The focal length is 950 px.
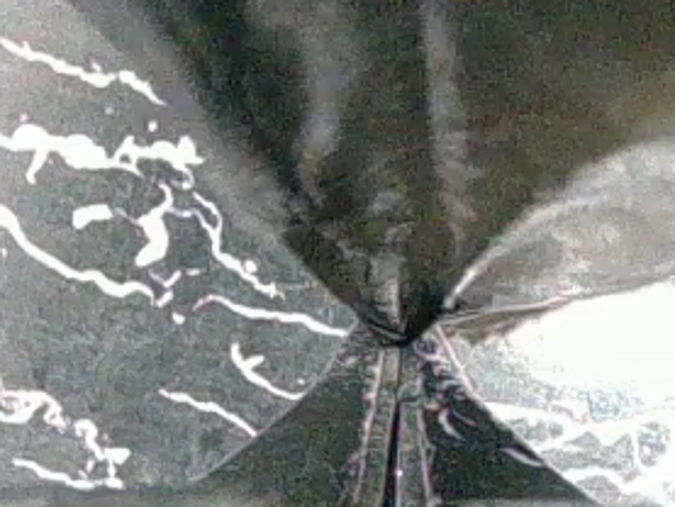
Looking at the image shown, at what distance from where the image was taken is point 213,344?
0.297 m

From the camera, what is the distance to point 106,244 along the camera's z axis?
299 millimetres

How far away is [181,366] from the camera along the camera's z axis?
0.297m

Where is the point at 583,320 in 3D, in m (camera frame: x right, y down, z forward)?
(0.077, 0.021, 0.293)

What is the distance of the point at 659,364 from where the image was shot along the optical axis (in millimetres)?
291

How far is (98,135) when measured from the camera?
299mm

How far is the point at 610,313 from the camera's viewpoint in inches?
11.51

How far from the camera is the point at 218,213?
0.975ft

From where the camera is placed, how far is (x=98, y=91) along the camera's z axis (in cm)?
29.9

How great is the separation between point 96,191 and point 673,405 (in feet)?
0.627

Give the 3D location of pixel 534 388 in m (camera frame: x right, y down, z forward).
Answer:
(0.062, 0.042, 0.293)

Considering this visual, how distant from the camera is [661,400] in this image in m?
0.291

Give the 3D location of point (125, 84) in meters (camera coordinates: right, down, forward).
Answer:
(-0.065, -0.053, 0.299)
